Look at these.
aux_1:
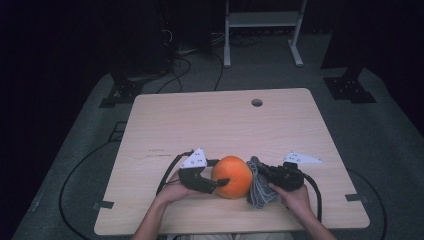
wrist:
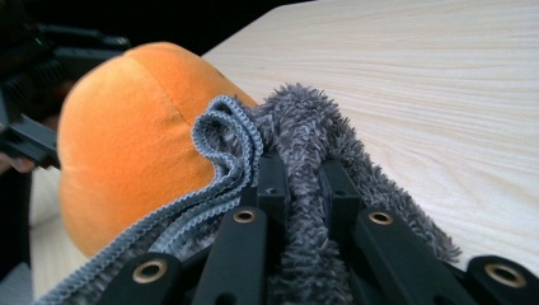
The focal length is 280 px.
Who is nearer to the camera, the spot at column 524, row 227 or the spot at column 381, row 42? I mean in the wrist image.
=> The spot at column 524, row 227
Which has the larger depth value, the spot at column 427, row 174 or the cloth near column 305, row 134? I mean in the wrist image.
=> The spot at column 427, row 174
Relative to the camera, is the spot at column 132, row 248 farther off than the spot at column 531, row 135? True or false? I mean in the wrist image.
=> False
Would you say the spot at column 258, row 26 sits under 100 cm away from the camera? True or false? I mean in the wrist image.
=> True
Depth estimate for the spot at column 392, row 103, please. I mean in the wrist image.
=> 23.5 cm
